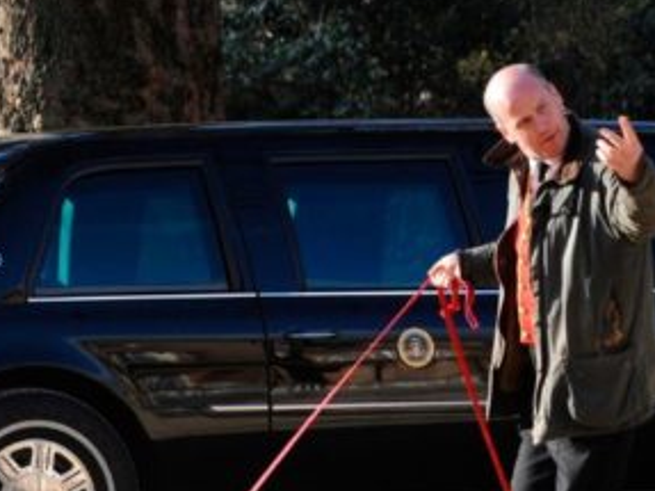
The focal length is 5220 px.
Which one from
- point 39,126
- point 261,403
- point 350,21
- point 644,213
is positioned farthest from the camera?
point 350,21

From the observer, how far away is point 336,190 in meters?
19.1

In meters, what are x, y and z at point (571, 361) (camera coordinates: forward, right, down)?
(13.98, 0.65, 0.31)

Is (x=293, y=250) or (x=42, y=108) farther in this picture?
(x=42, y=108)

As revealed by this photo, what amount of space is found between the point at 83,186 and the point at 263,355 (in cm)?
91

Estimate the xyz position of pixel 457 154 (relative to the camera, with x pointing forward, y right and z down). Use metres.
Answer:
(19.16, 0.48, -0.33)

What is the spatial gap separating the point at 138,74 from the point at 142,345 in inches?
281

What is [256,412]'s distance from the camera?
60.6ft

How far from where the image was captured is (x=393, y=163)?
19123 millimetres

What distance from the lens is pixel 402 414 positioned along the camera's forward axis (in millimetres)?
18604

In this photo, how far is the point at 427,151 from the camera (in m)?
19.2

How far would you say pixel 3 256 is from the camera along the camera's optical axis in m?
18.4

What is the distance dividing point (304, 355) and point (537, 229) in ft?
14.4

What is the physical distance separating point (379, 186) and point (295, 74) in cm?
4233

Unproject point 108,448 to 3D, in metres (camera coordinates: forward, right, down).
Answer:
(18.11, -0.76, 0.70)

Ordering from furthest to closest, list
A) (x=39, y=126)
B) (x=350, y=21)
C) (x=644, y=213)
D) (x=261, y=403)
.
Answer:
(x=350, y=21), (x=39, y=126), (x=261, y=403), (x=644, y=213)

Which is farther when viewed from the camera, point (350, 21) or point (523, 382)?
point (350, 21)

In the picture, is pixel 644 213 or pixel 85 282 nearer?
pixel 644 213

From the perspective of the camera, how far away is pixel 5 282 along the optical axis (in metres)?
18.3

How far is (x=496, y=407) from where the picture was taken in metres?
14.7

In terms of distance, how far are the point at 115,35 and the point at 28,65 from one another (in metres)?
0.44

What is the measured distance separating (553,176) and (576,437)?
0.71 metres

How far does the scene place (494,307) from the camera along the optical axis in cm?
1892
